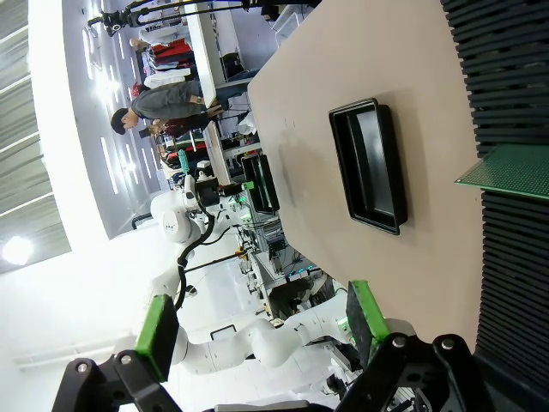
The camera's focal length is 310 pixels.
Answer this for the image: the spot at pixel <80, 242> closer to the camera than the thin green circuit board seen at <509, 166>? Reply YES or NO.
NO

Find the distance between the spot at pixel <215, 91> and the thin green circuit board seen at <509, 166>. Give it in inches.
Approx. 76.5 in

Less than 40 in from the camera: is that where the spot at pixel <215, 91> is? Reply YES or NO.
NO

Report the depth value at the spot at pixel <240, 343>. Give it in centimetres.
Approx. 92.5 cm

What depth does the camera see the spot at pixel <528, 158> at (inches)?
Approx. 6.9 in

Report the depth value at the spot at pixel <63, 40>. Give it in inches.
Approx. 119.7 in

